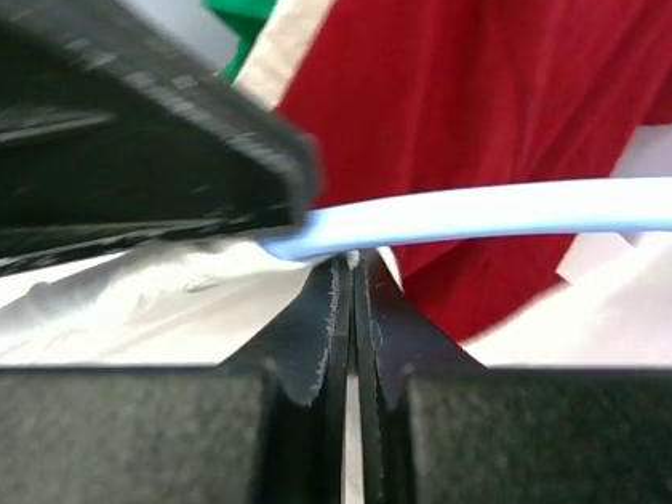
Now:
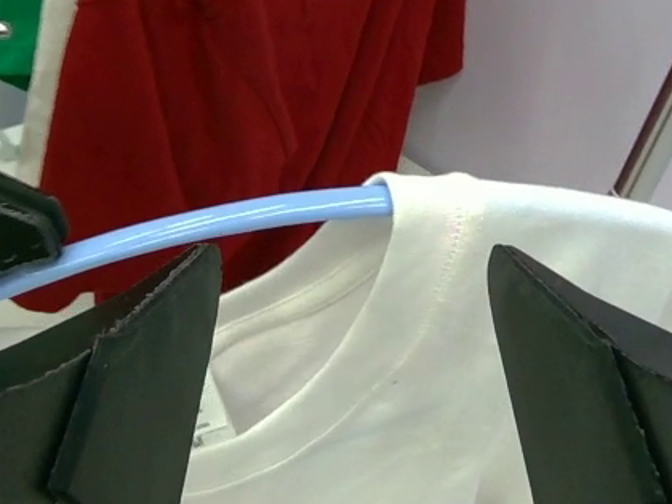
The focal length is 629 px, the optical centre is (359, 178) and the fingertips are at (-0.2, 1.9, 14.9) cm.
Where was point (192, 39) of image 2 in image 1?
[470, 10]
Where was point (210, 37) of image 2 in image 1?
[493, 11]
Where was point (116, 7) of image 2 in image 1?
out of view
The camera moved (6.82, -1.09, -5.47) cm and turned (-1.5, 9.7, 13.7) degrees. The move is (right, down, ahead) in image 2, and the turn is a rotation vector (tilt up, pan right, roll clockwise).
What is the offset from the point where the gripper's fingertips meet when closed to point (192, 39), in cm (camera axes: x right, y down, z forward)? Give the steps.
Match in image 1: (470, 10)
Lens distortion: small
Without the rotation = (470, 10) rotated by (1.5, -9.7, -13.7) degrees = (319, -15)
Parallax in x = 319 - 192 = 127 px
Pixels from centre = 319 - 359 = -40 px
Depth = (focal length × move right - pixels from centre × move ahead) / parallax = (629 × 6.82 - (-40) × (-5.47)) / 127 = (4289.78 - 218.8) / 127 = 4070.98 / 127 = 32.1 cm
Right of the camera = (x - centre x) × depth / focal length = (192 - 359) × 32.1 / 629 = -8.5 cm
Down from the camera = (y - centre y) × depth / focal length = (39 - 178) × 32.1 / 629 = -7.1 cm
From the fingertips = (right, down, depth) - fingertips = (-8.5, -7.1, 32.1) - (-0.2, 1.9, 14.9) = (-8.3, -9.0, 17.2) cm
Would the fingertips close on that exact spot? no
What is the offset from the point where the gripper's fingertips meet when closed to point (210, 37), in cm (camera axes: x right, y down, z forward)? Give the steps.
Match in image 1: (493, 11)
Lens distortion: small
Without the rotation = (493, 11) rotated by (1.5, -9.7, -13.7) degrees = (342, -18)
Parallax in x = 342 - 210 = 132 px
Pixels from centre = 342 - 359 = -17 px
Depth = (focal length × move right - pixels from centre × move ahead) / parallax = (629 × 6.82 - (-17) × (-5.47)) / 132 = (4289.78 - 92.99) / 132 = 4196.79 / 132 = 31.8 cm
Right of the camera = (x - centre x) × depth / focal length = (210 - 359) × 31.8 / 629 = -7.5 cm
Down from the camera = (y - centre y) × depth / focal length = (37 - 178) × 31.8 / 629 = -7.1 cm
From the fingertips = (right, down, depth) - fingertips = (-7.5, -7.1, 31.8) - (-0.2, 1.9, 14.9) = (-7.3, -9.0, 16.9) cm
Would the fingertips close on that exact spot? no
